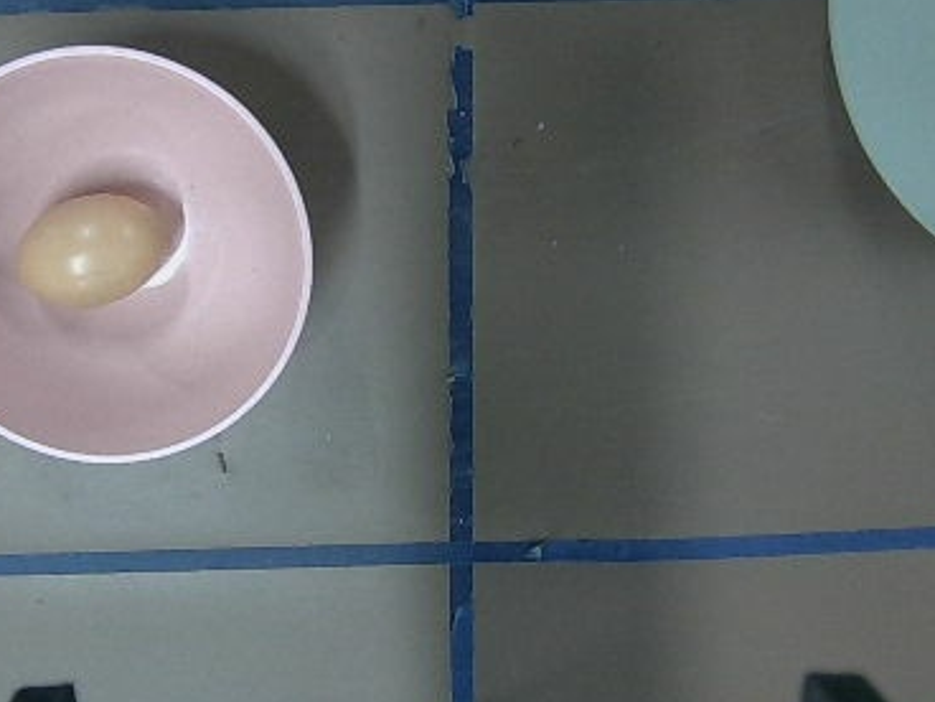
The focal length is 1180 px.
[request] 9 centimeters wide hole, the egg pass or not
[reply] yes
[request] I want to know how far the pink bowl is from the camera. Use centimetres. Tell me briefly.
[reply] About 46.6 centimeters from the camera.
